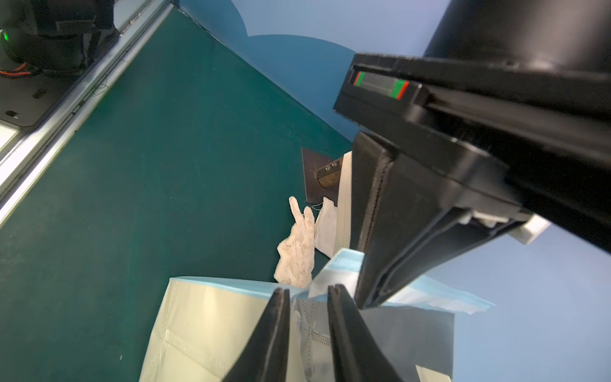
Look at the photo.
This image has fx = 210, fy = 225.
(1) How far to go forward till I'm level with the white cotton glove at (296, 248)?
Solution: About 274 mm along the axis.
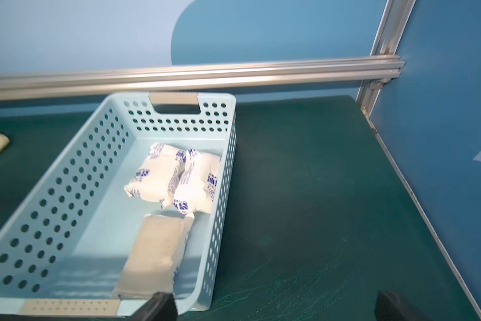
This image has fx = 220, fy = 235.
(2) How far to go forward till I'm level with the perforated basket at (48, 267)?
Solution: About 126 mm along the axis.
